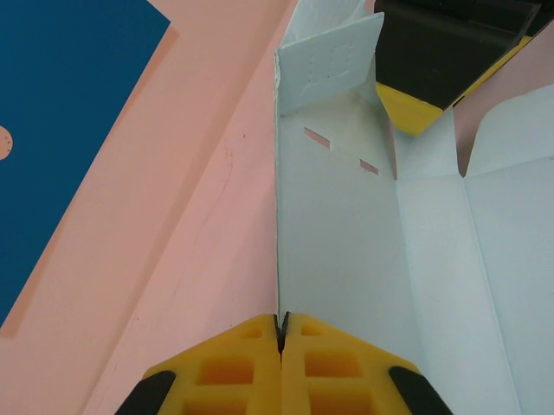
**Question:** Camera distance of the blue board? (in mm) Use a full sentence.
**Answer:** Seen from the camera, the blue board lies at a depth of 366mm.

